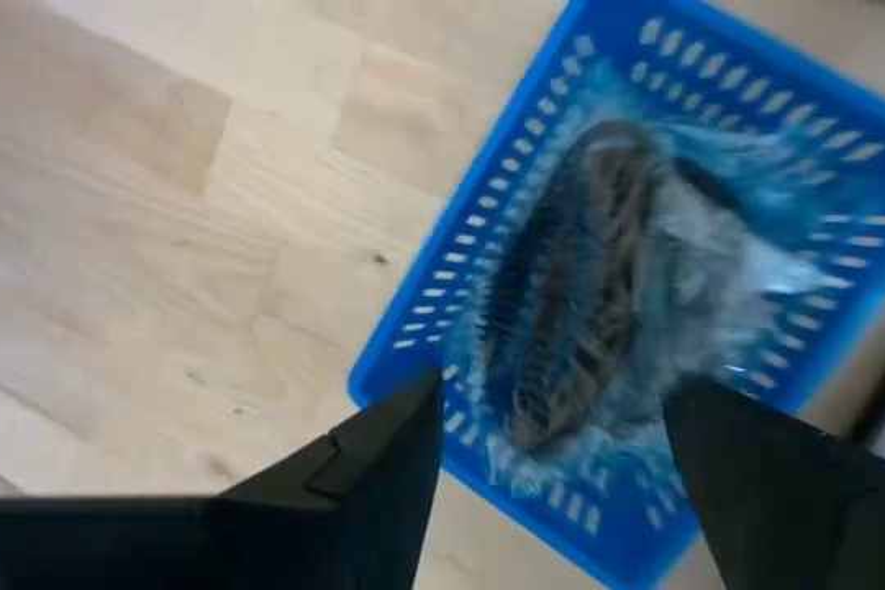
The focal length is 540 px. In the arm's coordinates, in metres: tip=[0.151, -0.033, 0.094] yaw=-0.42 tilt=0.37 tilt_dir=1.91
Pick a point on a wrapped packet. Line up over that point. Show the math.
Wrapped packet: at (572, 281)
Going straight down, the gripper lands at: (593, 333)
Error right in the image ≈ -0.007 m
Error up in the image ≈ 0.018 m
Image right, in the arm's axes = (cos(yaw), sin(yaw)) = (cos(-0.42), sin(-0.42)) = (0.913, -0.408)
Image up, in the arm's axes = (-sin(yaw), cos(yaw)) = (0.408, 0.913)
Move = error right * image right + error up * image up = -0.007 * (0.913, -0.408) + 0.018 * (0.408, 0.913) = (0.001, 0.019) m
New position = tip + move = (0.151, -0.033) + (0.001, 0.019) = (0.152, -0.014) m
Distance to move = sqrt(0.001^2 + 0.019^2) = 0.019 m
Lined up before the move (within 0.02 m)? 0.019 < 0.02, so yes
